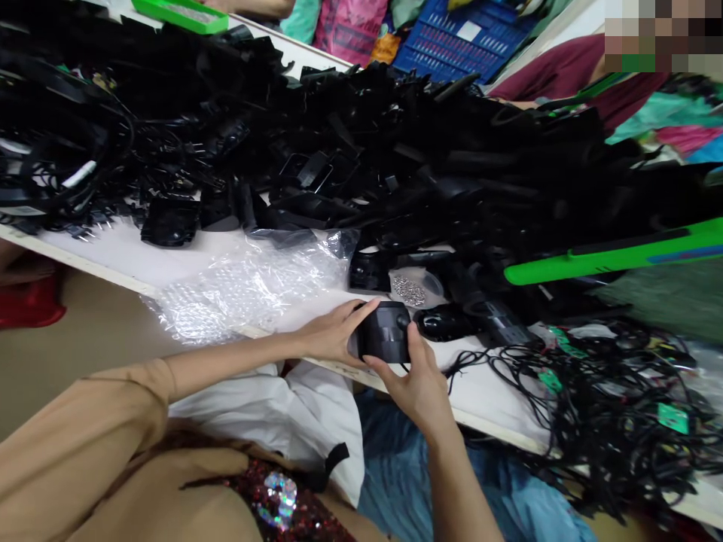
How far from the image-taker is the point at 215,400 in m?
0.353

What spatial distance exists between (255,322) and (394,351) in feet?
0.644

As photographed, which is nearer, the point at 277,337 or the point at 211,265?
the point at 277,337

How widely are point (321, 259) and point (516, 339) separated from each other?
1.209 feet

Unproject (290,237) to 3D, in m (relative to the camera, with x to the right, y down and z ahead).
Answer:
(-0.112, -0.071, 0.359)

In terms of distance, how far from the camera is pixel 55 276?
602mm

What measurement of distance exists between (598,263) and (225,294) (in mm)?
440

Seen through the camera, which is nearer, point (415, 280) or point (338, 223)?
point (338, 223)

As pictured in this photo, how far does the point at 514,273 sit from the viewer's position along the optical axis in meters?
0.377

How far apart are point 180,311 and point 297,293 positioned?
17.3 cm

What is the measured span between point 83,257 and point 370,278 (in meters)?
0.460

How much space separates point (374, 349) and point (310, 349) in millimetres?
88

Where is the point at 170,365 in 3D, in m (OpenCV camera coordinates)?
(-0.204, 0.137, 0.213)

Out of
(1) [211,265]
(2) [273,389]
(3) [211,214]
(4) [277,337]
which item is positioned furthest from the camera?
(2) [273,389]

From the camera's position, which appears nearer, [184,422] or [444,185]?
[184,422]

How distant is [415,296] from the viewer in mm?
468

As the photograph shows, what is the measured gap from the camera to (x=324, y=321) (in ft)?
1.121

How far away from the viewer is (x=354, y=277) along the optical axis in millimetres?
444

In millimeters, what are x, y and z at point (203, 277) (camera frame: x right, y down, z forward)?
(-242, 13, 320)

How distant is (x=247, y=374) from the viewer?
1.353 ft

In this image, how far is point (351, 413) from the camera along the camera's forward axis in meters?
0.451

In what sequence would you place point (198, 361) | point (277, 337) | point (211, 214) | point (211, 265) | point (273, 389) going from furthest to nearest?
1. point (273, 389)
2. point (211, 214)
3. point (211, 265)
4. point (277, 337)
5. point (198, 361)

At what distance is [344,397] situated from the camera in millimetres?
463
